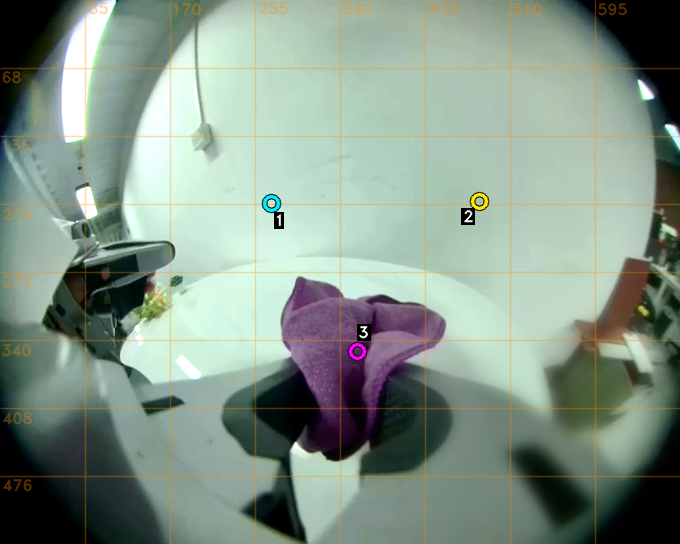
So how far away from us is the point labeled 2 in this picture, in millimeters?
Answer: 306 millimetres
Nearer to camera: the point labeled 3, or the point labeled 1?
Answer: The point labeled 3
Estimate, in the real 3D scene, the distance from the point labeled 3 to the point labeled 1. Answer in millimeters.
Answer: 551 millimetres
